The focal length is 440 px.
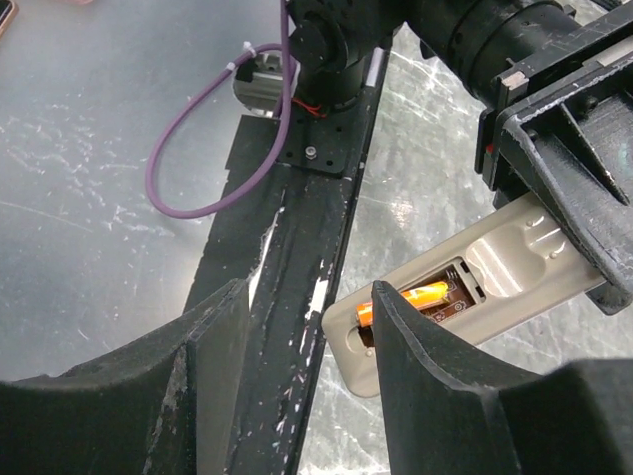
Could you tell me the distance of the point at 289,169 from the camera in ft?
1.397

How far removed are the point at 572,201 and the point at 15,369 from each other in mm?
422

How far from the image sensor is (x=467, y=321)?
18.6 centimetres

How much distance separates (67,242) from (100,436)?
0.404 meters

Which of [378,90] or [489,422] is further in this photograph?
[378,90]

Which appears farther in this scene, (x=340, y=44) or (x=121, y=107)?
(x=121, y=107)

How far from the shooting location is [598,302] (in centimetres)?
18.4

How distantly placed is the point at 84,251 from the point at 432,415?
16.02 inches

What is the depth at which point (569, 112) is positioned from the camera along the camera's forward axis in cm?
17.6

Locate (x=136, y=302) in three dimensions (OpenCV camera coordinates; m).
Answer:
(-0.157, 0.057, 0.382)

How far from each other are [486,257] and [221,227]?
0.270 metres

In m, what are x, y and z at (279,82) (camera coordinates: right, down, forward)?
(-0.038, -0.159, 0.444)

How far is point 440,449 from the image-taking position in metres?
0.061

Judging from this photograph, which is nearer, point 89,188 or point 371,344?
point 371,344

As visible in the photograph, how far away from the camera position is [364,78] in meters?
0.466

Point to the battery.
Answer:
(412, 296)

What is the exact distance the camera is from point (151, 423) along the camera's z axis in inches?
2.63

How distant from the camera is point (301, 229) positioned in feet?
1.337
